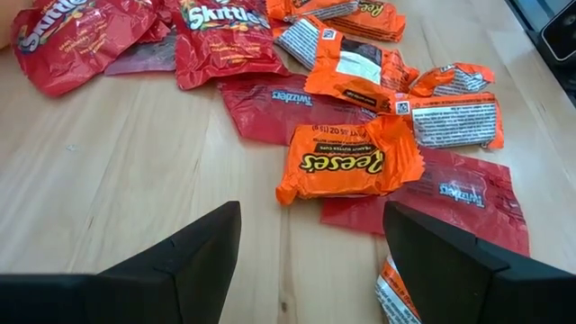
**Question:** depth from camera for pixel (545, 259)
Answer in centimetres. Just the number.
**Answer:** 15.7

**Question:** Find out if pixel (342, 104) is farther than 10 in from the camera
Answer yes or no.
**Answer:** No

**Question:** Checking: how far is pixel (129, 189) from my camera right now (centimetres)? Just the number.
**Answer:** 14.7

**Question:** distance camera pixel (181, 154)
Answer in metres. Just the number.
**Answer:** 0.162

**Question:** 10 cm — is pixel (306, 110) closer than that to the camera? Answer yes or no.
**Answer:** No

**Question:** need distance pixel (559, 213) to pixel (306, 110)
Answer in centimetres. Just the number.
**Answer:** 16.5

